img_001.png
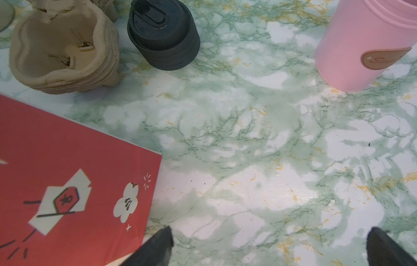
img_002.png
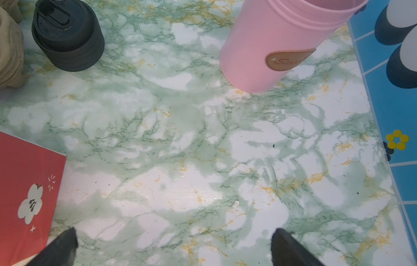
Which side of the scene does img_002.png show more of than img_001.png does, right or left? Right.
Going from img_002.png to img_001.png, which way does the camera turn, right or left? Left.
